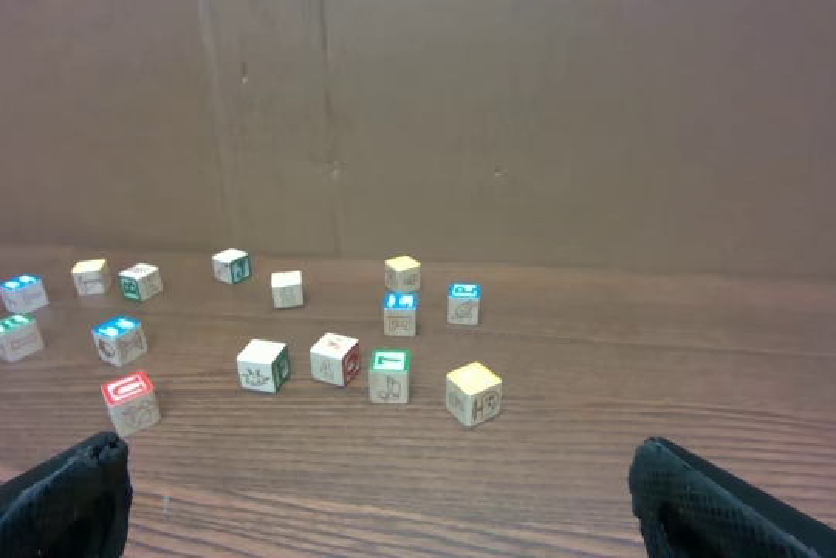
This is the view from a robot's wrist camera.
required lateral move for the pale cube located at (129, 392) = Left.
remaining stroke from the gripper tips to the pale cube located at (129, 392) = 22.2 centimeters.
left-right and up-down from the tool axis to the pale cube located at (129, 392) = 19.2 centimeters to the left / 15.6 centimeters down.
